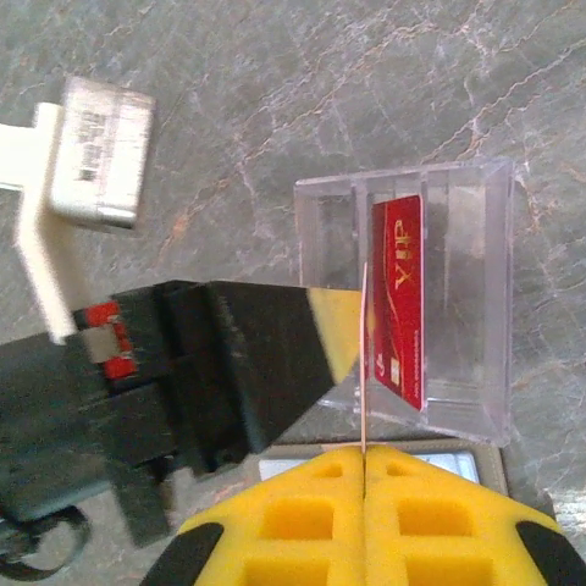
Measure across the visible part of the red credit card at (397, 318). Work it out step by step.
Real size: about 8.3 cm
Endpoints: (397, 199), (397, 393)
Apparent size = 393 - 199 = 194 px
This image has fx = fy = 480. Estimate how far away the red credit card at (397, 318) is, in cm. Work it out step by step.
Distance from the camera = focal length * real size / apparent size = 480 * 8.3 / 194 = 20.5 cm
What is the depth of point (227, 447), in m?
0.152
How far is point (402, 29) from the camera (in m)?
0.237
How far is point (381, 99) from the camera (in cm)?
24.5
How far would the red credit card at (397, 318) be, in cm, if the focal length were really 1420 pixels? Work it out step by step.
Distance from the camera = focal length * real size / apparent size = 1420 * 8.3 / 194 = 60.8 cm
